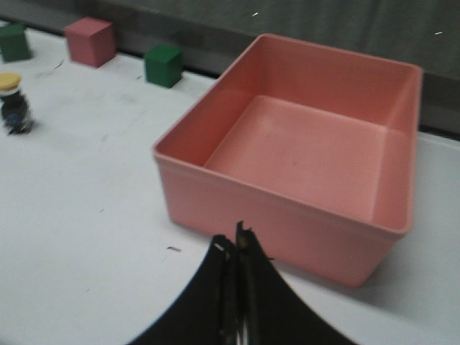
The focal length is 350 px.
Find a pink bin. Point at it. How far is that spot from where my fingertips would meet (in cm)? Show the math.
Where the fingertips would meet: pixel (236, 261), depth ≈ 11.7 cm
Pink bin: pixel (296, 147), depth ≈ 50.5 cm
Forward = object depth − fingertip depth = 50.5 − 11.7 = 38.8 cm
Right of the fingertips ≈ 9.5 cm
Down from the fingertips ≈ -5.5 cm
Straight-line distance = √(forward² + right² + down²) = √(38.8² + 9.5² + (-5.5)²) = 40.3 cm
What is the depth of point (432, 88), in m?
0.51
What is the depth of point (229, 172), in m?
0.46
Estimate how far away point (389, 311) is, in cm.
33.2
